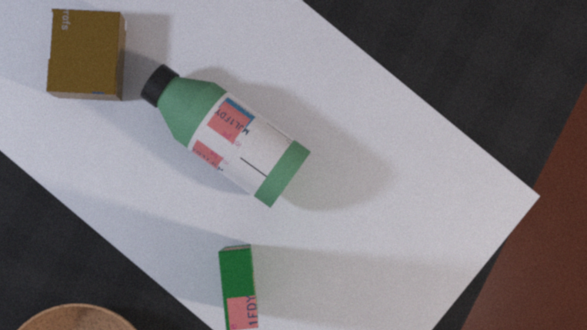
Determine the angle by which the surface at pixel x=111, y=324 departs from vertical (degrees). 52
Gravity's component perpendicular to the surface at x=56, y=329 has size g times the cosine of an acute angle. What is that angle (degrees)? 31
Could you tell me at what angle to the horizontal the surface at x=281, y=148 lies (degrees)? 30
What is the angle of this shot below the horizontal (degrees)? 84
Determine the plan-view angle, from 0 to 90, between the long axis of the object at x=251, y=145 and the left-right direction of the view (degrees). 36
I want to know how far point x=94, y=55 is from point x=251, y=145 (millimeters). 134
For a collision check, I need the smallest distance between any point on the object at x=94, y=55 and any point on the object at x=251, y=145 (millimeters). 18
